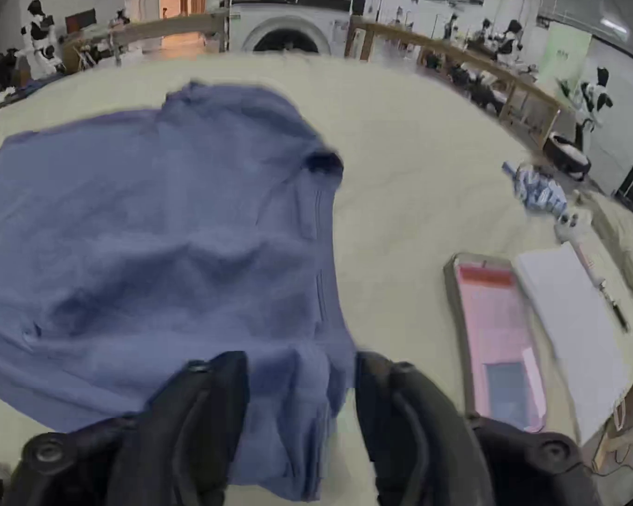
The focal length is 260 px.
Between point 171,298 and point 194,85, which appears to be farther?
point 194,85

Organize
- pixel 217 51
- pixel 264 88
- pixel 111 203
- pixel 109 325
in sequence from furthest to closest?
pixel 217 51 → pixel 264 88 → pixel 111 203 → pixel 109 325

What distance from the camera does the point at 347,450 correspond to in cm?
13.0

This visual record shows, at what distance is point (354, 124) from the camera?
1.230ft

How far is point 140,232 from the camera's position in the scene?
0.629ft

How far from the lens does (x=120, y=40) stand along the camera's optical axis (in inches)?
36.51

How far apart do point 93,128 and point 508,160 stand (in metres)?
0.768

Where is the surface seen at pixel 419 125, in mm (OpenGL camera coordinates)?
(194, 231, -427)

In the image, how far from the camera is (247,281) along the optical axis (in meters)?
0.175

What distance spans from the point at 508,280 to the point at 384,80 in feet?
2.138

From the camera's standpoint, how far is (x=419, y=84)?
0.683 metres

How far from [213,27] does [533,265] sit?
5.627 feet

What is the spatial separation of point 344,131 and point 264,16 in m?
1.110

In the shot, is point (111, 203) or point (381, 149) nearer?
point (111, 203)

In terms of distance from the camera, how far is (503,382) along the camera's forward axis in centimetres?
15.4

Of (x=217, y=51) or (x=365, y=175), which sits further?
(x=217, y=51)

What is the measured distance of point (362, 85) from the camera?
0.538m

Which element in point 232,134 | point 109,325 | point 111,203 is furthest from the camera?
point 232,134

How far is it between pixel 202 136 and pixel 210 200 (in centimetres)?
11.5

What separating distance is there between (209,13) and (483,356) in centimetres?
160.6

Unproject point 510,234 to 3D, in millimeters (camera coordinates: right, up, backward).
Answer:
(242, 20, -274)

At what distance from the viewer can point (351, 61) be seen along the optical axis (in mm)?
755

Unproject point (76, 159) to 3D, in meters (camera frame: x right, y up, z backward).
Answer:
(-0.326, 0.124, -0.243)
